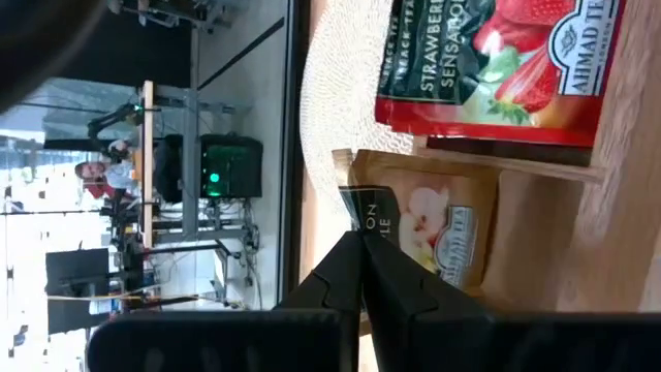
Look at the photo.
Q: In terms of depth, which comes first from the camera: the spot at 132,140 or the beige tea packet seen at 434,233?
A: beige tea packet seen at 434,233
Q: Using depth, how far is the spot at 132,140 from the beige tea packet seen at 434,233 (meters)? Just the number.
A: 2.257
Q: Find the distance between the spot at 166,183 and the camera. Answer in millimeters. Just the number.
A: 2179
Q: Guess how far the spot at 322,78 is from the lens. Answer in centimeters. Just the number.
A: 30.2
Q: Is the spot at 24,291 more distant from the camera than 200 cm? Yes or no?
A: yes
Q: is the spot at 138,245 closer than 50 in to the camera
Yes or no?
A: no
